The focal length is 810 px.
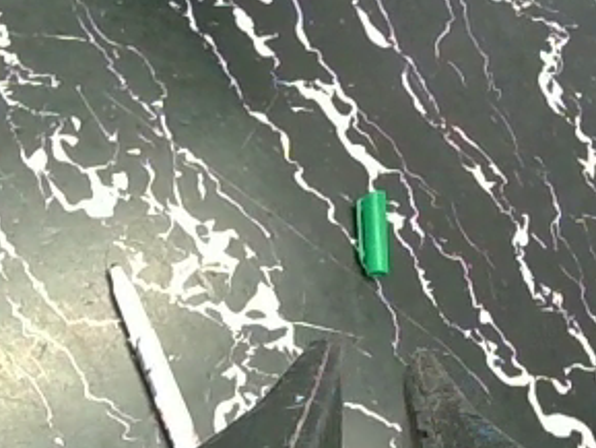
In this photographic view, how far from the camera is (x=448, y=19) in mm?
472

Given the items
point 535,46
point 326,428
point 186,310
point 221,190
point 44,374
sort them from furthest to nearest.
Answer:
1. point 535,46
2. point 221,190
3. point 186,310
4. point 44,374
5. point 326,428

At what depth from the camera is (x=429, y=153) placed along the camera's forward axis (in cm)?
43.4

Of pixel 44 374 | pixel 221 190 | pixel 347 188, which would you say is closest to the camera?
pixel 44 374

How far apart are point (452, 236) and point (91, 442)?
0.207 metres

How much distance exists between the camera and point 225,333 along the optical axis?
0.354 m

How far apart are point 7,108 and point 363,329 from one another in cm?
18.2

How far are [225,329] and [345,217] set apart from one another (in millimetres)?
85

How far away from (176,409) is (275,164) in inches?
5.03

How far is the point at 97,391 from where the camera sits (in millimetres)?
325

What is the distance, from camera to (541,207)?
455 mm

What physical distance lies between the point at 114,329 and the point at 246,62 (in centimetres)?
14.8

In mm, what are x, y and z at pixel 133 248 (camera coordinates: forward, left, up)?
(350, 69, -11)

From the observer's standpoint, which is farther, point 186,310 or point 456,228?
point 456,228

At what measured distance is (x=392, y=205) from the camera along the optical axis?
16.24 inches

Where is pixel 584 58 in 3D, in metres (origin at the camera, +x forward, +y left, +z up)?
(0.513, -0.186, 0.107)

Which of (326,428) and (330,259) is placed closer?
(326,428)

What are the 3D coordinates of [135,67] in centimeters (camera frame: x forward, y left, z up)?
(37.9, 7.3, 7.1)

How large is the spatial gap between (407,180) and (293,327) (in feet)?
0.346

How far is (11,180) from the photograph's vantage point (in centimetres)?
33.9

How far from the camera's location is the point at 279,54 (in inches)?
16.30

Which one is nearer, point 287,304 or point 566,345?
point 287,304

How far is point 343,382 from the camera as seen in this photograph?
369 millimetres
